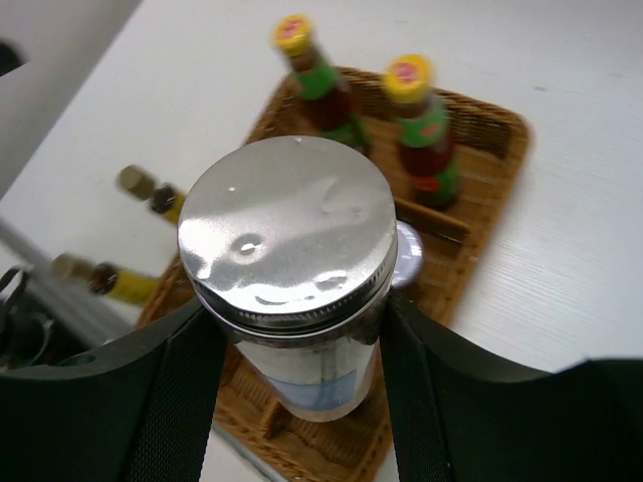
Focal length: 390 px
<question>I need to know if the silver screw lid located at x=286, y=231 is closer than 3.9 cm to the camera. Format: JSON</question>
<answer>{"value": false}</answer>
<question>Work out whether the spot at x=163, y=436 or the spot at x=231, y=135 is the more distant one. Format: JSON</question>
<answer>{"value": "spot at x=231, y=135"}</answer>
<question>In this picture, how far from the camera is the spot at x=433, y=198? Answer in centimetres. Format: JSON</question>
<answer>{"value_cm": 39.5}</answer>
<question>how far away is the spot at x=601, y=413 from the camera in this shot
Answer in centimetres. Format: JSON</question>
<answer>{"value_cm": 3.5}</answer>
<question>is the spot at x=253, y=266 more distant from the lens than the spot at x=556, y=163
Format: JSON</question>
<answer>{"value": false}</answer>
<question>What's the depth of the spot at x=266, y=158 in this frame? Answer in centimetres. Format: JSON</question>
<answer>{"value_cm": 11.0}</answer>
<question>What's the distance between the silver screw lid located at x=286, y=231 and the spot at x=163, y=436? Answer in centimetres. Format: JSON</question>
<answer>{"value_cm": 5.3}</answer>
